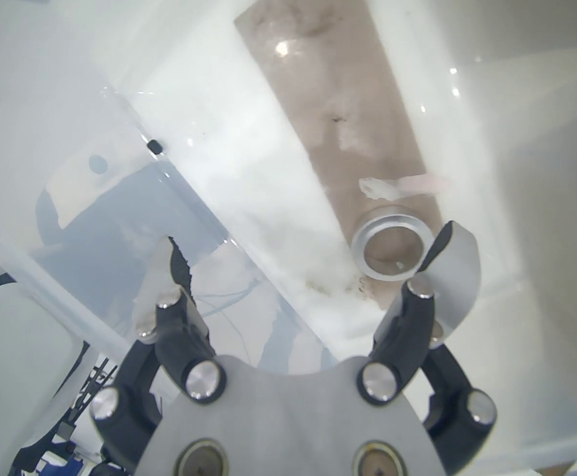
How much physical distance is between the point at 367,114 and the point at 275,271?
0.126m

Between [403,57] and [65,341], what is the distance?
1.585 feet

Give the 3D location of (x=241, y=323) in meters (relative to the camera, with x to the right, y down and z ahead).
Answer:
(-0.033, 0.062, 0.172)

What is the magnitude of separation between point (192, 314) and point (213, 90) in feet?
0.384

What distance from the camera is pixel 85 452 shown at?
2430 millimetres

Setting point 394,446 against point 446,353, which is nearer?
point 394,446

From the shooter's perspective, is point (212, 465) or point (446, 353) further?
point (446, 353)

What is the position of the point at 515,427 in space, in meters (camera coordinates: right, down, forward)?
(0.282, 0.238, 0.259)

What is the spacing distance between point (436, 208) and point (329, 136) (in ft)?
0.257

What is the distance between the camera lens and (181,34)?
112 millimetres

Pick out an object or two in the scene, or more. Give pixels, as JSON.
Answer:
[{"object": "metal ring", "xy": [359, 252]}]

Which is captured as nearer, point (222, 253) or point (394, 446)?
point (394, 446)

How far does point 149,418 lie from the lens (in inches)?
2.71

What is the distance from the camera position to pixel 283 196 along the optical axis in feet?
0.495

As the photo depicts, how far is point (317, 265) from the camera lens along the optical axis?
0.175 m

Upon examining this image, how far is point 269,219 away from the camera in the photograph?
0.162m

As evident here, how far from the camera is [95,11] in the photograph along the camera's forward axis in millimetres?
110

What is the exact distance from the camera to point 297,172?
0.461 ft
